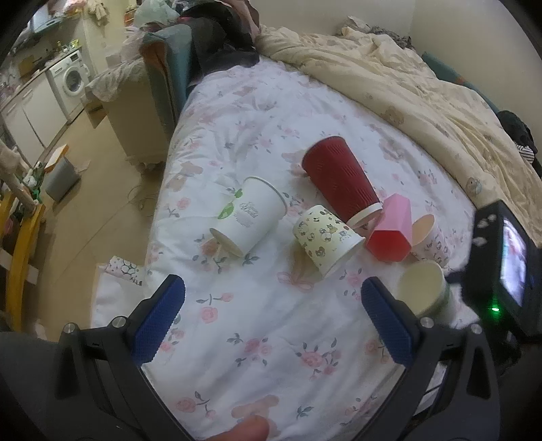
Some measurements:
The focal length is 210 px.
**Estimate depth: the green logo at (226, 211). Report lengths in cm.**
around 23.2 cm

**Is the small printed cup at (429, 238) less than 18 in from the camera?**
yes

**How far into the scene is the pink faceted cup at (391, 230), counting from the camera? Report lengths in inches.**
around 9.3 in

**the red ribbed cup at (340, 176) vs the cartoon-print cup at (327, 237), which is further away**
the red ribbed cup

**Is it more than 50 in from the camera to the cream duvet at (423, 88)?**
no

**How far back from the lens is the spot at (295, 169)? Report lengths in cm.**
around 34.8 cm

